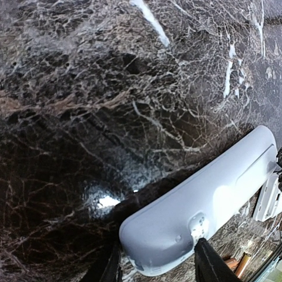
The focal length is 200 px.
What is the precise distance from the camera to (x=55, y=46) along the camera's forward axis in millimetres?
64

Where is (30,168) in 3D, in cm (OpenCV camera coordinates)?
(-4.1, 1.0, 6.7)

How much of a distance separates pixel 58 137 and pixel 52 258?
5.7 cm

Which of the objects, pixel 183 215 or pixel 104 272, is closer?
pixel 104 272

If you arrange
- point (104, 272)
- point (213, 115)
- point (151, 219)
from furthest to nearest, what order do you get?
1. point (213, 115)
2. point (151, 219)
3. point (104, 272)

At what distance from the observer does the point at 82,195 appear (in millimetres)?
81

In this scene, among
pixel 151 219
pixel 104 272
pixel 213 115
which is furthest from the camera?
pixel 213 115

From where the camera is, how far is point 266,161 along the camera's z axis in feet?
0.409

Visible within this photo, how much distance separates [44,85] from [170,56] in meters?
0.059

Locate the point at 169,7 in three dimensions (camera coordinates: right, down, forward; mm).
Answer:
(13, -67, 85)

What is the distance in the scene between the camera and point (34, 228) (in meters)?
0.071

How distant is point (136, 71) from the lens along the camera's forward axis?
84 mm

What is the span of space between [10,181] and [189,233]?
0.271ft

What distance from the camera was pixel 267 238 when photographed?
261 mm

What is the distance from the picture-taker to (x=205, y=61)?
0.105m

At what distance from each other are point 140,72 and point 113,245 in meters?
0.079

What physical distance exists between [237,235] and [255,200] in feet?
0.137

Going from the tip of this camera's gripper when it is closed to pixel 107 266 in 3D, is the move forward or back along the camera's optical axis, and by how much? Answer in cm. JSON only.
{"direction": "back", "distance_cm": 2.3}

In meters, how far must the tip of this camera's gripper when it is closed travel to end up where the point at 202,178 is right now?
0.044

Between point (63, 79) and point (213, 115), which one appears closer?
point (63, 79)

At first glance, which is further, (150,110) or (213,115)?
(213,115)

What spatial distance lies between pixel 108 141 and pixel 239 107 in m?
0.099

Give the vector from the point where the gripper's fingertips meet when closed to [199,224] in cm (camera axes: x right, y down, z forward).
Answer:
(2.1, -1.2, 0.1)

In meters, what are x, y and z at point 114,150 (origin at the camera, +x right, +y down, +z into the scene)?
(-0.011, 0.004, 0.085)

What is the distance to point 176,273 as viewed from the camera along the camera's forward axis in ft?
0.430

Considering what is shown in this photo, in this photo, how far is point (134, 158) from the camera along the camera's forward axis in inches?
3.61

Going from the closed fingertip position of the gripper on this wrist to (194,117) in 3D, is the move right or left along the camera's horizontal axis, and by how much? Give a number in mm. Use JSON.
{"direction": "right", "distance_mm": 21}
